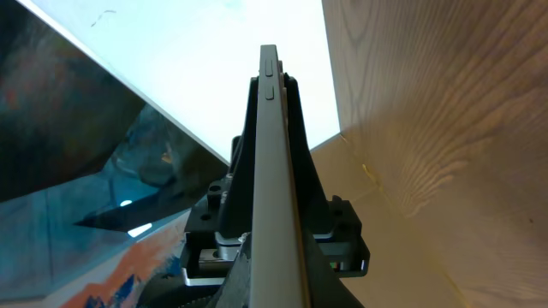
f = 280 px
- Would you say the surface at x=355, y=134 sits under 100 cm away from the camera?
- Yes
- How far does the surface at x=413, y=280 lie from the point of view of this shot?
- 75.9 cm
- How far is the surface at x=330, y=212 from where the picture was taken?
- 13.4 cm
